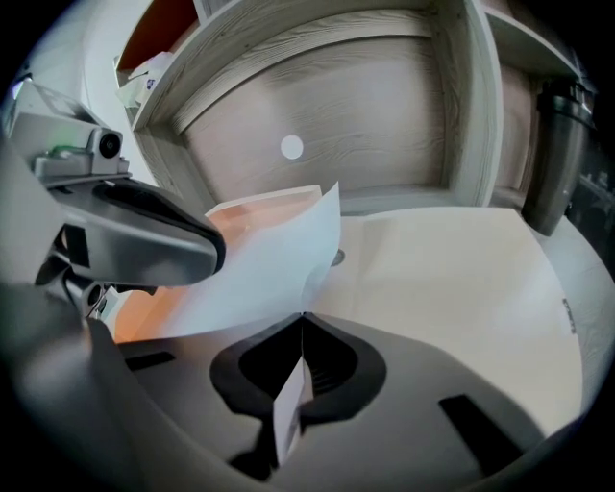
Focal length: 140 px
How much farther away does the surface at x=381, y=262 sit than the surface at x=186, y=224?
By about 0.070 m.
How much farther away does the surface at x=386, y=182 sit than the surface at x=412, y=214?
By about 0.109 m.
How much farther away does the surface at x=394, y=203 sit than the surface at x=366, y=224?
By about 0.031 m.
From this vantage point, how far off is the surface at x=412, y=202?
Depth: 0.204 m.
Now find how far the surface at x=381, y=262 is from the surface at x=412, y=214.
About 0.083 m, straight-line.
